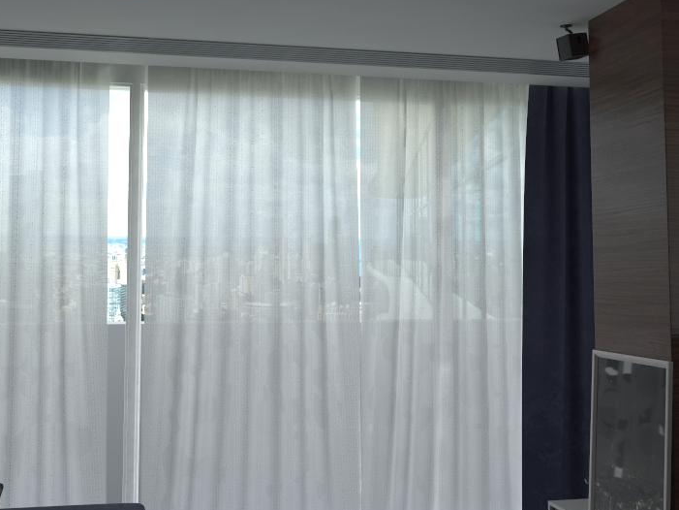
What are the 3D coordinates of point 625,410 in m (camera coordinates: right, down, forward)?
(1.07, 0.58, 3.28)

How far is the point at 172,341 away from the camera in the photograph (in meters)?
4.27

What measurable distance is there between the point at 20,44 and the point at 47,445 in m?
1.93

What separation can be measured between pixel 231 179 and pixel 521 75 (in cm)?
161

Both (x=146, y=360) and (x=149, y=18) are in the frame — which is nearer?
(x=149, y=18)

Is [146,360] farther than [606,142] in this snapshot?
Yes

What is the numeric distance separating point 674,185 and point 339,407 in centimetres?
212

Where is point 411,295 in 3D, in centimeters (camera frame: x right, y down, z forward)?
(38, 21, 457)

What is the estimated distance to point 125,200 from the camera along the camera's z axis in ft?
14.4

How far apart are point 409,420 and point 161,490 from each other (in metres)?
1.31

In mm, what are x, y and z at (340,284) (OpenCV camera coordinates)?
(4, 153, 4477)

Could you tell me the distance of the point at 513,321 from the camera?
4736 mm

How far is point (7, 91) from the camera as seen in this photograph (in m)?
4.20

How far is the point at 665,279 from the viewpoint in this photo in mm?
3055

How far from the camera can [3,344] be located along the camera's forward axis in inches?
164

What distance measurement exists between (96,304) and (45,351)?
330 millimetres

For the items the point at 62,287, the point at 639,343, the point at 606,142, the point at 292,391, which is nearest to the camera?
the point at 639,343

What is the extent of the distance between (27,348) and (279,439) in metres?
1.33

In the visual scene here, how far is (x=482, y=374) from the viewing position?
15.2 feet

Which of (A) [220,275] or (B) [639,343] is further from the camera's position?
(A) [220,275]

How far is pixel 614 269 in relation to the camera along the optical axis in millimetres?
3371

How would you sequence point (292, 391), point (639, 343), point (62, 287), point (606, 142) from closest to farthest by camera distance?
point (639, 343)
point (606, 142)
point (62, 287)
point (292, 391)

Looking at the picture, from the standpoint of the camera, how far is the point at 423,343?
461 centimetres
